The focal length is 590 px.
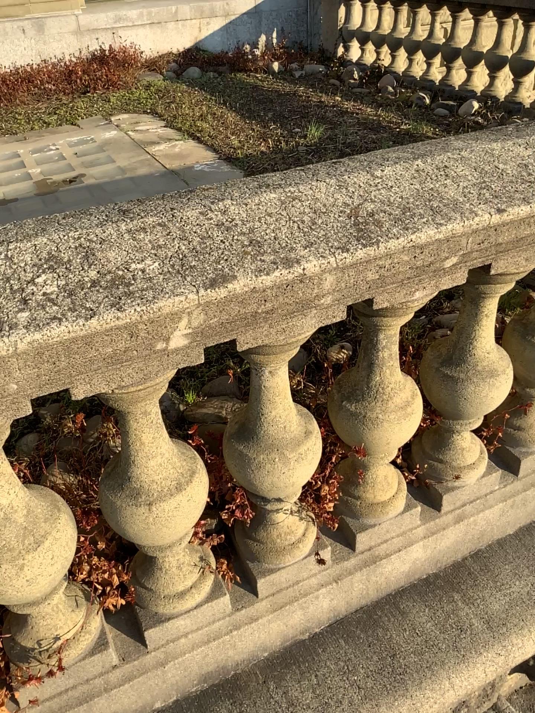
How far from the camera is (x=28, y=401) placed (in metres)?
1.46

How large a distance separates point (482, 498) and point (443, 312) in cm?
72

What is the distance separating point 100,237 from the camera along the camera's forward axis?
81 cm

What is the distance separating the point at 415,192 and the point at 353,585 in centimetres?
96

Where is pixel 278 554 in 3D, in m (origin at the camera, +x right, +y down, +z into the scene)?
(0.03, 0.45, 1.30)

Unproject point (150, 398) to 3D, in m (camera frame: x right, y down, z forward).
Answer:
(-0.19, 0.08, 0.96)

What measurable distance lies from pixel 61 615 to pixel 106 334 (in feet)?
2.32

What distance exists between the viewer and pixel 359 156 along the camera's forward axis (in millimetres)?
1073

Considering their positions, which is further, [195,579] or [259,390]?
[195,579]

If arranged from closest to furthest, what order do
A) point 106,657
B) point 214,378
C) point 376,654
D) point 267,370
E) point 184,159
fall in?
point 267,370 → point 106,657 → point 376,654 → point 214,378 → point 184,159

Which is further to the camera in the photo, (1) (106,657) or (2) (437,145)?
(1) (106,657)

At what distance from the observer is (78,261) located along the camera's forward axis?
30.2 inches

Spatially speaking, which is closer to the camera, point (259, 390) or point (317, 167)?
point (317, 167)

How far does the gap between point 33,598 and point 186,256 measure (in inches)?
27.1

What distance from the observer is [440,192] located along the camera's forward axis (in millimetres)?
927

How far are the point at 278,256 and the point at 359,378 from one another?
523 mm

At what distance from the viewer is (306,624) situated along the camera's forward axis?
4.62 feet

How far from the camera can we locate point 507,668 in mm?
1438

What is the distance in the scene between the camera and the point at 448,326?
1941mm

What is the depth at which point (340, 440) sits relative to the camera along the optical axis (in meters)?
1.30

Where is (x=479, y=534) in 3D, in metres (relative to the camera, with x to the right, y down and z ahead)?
(0.56, 0.49, 1.55)

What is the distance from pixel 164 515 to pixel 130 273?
50 centimetres

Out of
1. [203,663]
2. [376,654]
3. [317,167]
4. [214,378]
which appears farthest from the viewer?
[214,378]
